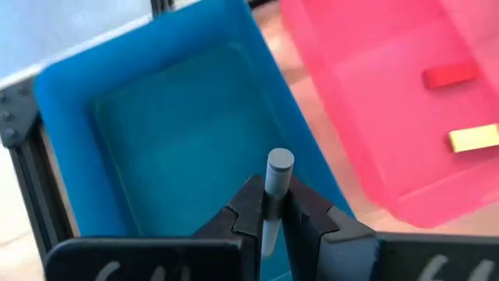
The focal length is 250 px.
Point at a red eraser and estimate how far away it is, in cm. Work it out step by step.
Position in the image: (446, 75)
Edge pixels: (449, 65), (452, 84)
Apparent size = sqrt((452 - 449)**2 + (84 - 65)**2) = 19 px
Physical size ~ 2.0 cm
Depth = focal length * physical size / apparent size = 250 * 2.0 / 19 = 26.3 cm
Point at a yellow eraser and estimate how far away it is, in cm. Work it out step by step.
Position in the image: (475, 137)
Edge pixels: (473, 128), (476, 149)
Apparent size = sqrt((476 - 473)**2 + (149 - 128)**2) = 21 px
Physical size ~ 2.0 cm
Depth = focal length * physical size / apparent size = 250 * 2.0 / 21 = 23.8 cm
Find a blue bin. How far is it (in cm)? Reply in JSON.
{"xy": [168, 108], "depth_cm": 26.2}
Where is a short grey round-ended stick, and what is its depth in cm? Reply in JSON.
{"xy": [279, 161], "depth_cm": 7.9}
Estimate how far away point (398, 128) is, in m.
0.26
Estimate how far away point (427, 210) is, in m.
0.20
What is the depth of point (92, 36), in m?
0.28
